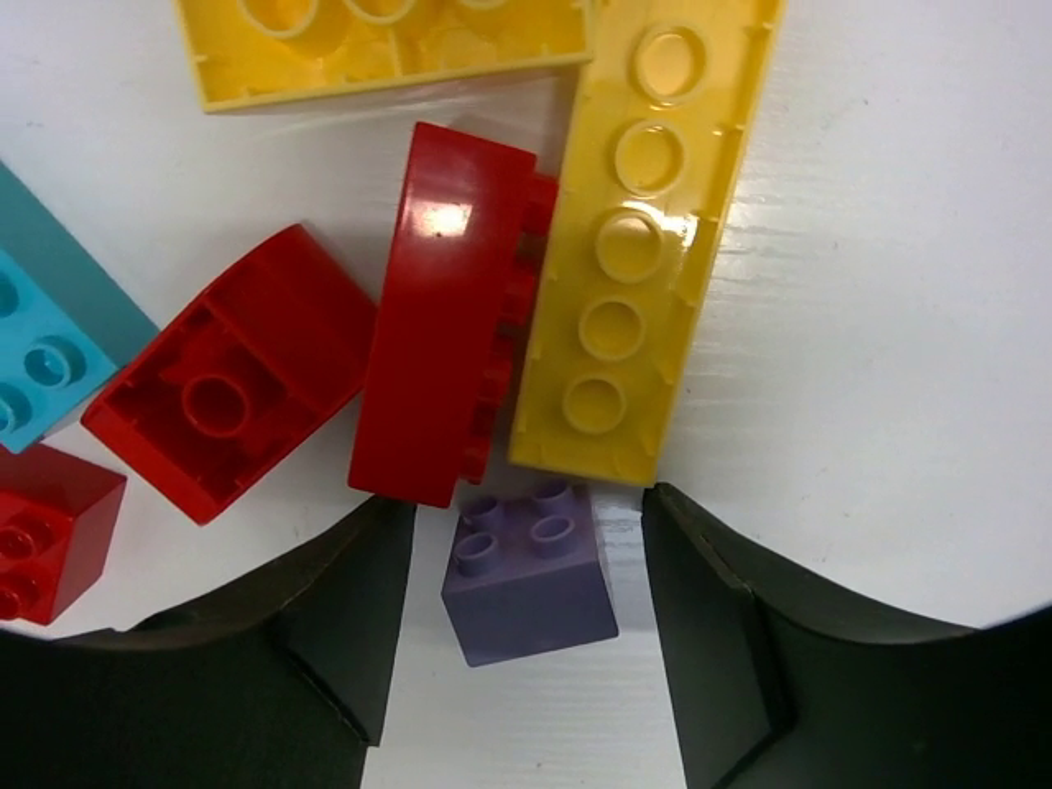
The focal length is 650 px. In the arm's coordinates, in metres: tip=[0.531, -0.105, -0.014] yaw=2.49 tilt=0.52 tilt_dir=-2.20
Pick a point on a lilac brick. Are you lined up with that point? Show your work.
Lilac brick: at (523, 590)
Spot straight below the gripper: (525, 496)
Gap right in the image ≈ 0.000 m
Gap up in the image ≈ -0.005 m
Image right, in the arm's axes = (cos(yaw), sin(yaw)) = (cos(2.49), sin(2.49)) = (-0.795, 0.606)
Image up, in the arm's axes = (-sin(yaw), cos(yaw)) = (-0.606, -0.795)
Move = gap right * image right + gap up * image up = 0.000 * (-0.795, 0.606) + (-0.005) * (-0.606, -0.795) = (0.003, 0.004) m
Target = tip + move = (0.531, -0.105) + (0.003, 0.004) = (0.534, -0.101) m
Length of the move = sqrt(0.003^2 + 0.004^2) = 0.005 m
Lined up (within 0.02 m)? 0.005 < 0.02, so yes
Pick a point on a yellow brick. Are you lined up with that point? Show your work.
Yellow brick: at (674, 78)
Spot straight below the gripper: (525, 496)
Gap right in the image ≈ 0.027 m
Gap up in the image ≈ 0.086 m
Image right, in the arm's axes = (cos(yaw), sin(yaw)) = (cos(2.49), sin(2.49)) = (-0.795, 0.606)
Image up, in the arm's axes = (-sin(yaw), cos(yaw)) = (-0.606, -0.795)
Move = gap right * image right + gap up * image up = 0.027 * (-0.795, 0.606) + 0.086 * (-0.606, -0.795) = (-0.074, -0.052) m
Target = tip + move = (0.531, -0.105) + (-0.074, -0.052) = (0.457, -0.157) m
Length of the move = sqrt((-0.074)^2 + (-0.052)^2) = 0.090 m
Lined up (within 0.02 m)? 0.090 >= 0.02, so no
